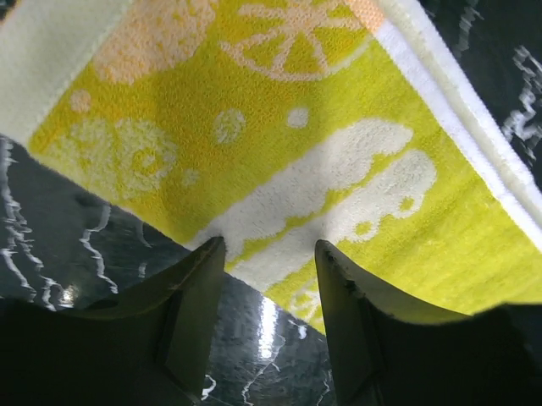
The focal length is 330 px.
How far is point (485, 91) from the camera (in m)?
0.133
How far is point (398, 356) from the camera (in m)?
0.057
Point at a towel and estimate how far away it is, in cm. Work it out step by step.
Location: (275, 126)
Opposite edges: (46, 165), (494, 165)
Apparent size = 494 - 46 = 448 px
Actual size ≈ 18.8 cm
Depth = focal length × actual size / apparent size = 330 × 18.8 / 448 = 13.8 cm
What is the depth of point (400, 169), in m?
0.142
